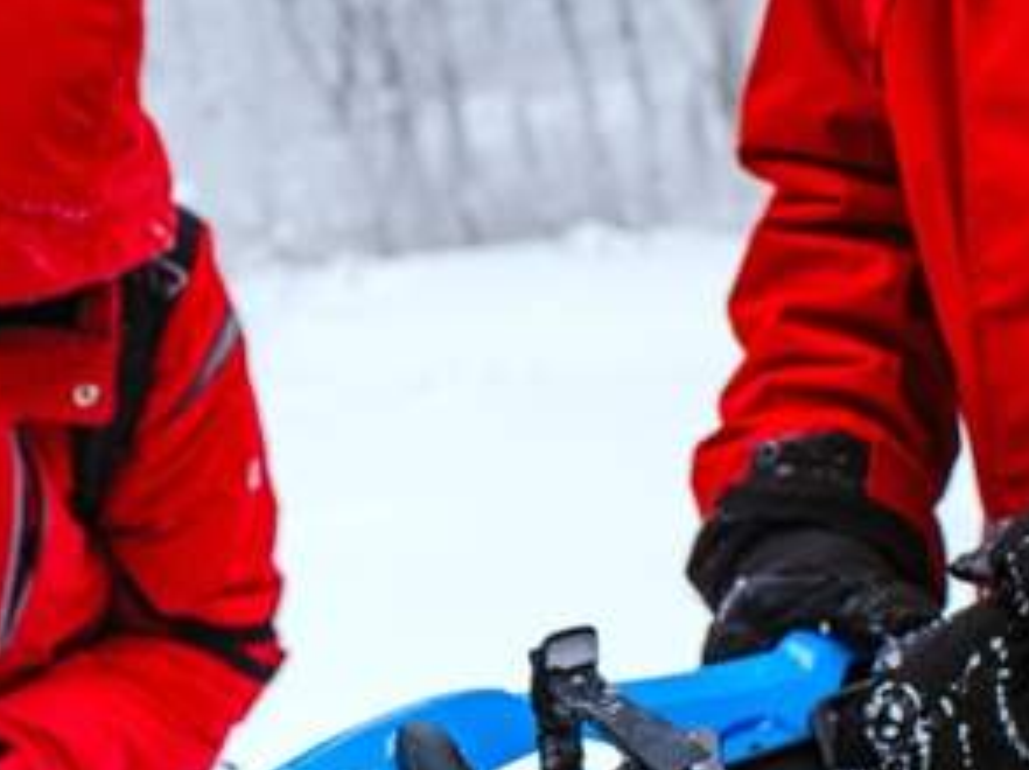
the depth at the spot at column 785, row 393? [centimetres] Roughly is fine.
~139 centimetres
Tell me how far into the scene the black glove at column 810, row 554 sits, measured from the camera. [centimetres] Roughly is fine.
~131 centimetres
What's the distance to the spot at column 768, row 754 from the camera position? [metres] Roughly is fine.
~1.23 metres
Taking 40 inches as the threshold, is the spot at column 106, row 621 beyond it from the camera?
Yes
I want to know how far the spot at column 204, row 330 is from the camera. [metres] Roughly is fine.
~1.71 metres
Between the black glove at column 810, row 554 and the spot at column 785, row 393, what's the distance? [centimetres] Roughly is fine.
~13 centimetres
